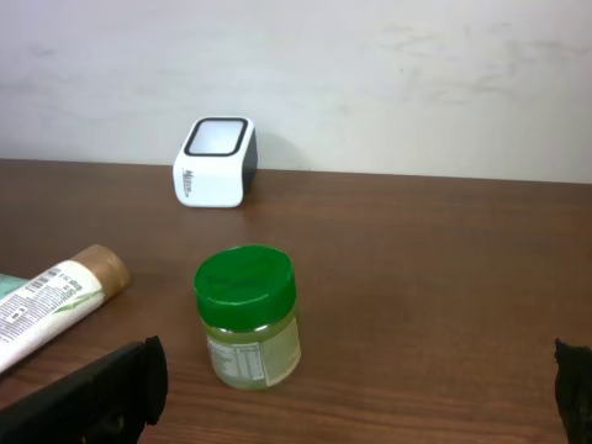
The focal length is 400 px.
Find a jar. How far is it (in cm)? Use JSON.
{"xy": [246, 287], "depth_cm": 25.5}
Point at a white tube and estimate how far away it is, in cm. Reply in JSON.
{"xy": [6, 331], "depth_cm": 29.0}
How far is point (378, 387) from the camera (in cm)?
28.8
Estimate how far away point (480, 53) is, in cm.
53.3
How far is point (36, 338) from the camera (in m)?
0.296
